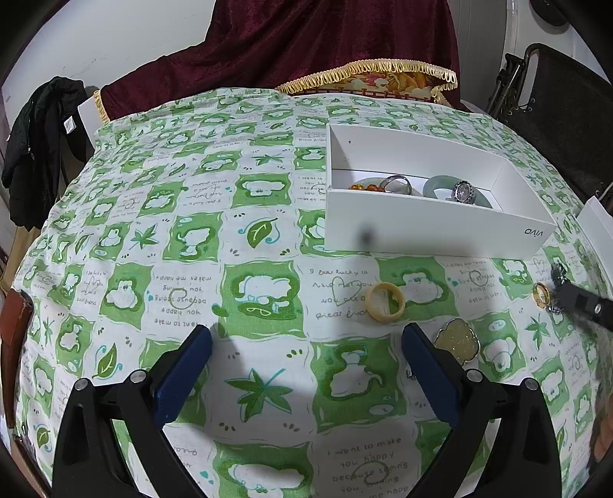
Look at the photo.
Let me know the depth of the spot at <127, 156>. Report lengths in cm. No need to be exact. 25 cm
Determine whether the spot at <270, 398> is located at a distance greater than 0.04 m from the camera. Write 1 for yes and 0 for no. 1
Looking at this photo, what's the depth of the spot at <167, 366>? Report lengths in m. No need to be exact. 0.07 m
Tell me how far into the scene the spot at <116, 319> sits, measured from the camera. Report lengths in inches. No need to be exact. 4 in
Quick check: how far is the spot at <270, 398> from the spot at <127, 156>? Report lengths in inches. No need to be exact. 15 in
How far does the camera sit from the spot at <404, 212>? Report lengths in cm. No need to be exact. 11 cm
